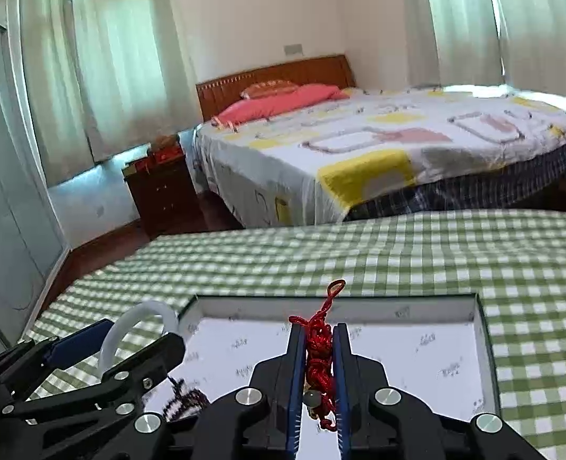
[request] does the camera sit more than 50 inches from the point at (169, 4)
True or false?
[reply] true
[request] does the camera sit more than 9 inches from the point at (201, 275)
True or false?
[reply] true
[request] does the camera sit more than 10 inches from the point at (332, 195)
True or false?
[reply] true
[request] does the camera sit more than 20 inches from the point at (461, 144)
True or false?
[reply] true
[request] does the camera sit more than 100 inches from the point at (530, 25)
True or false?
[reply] false
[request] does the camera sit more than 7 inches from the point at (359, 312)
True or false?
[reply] true
